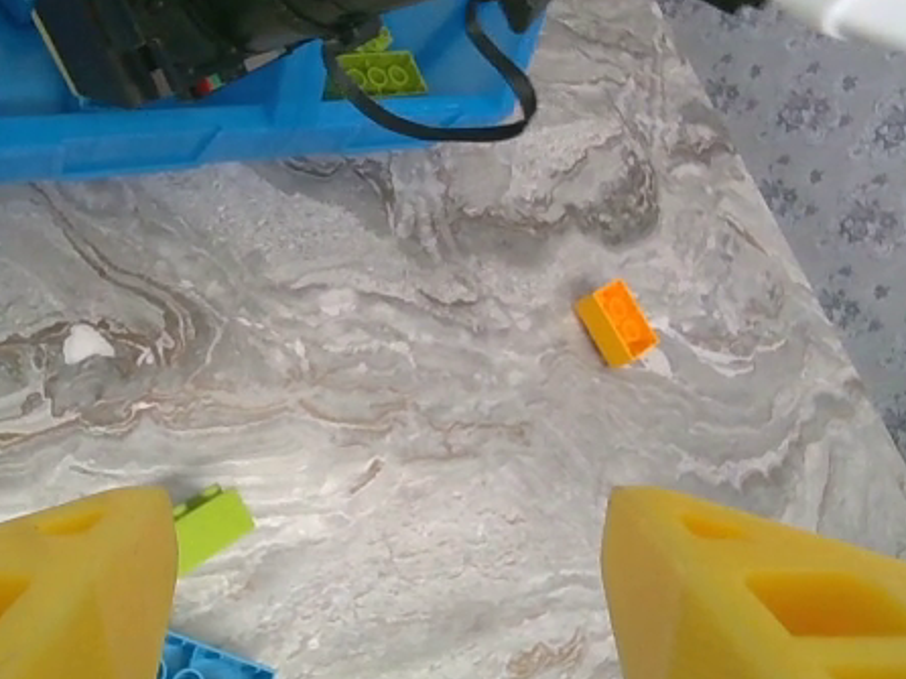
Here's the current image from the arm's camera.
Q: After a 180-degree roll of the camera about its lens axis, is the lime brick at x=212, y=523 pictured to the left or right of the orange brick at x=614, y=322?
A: Right
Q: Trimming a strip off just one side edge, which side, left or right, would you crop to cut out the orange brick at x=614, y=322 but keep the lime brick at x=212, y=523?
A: Right
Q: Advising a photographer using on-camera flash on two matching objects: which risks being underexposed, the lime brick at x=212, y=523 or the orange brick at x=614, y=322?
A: The orange brick
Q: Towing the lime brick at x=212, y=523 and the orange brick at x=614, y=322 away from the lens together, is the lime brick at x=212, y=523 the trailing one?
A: Yes
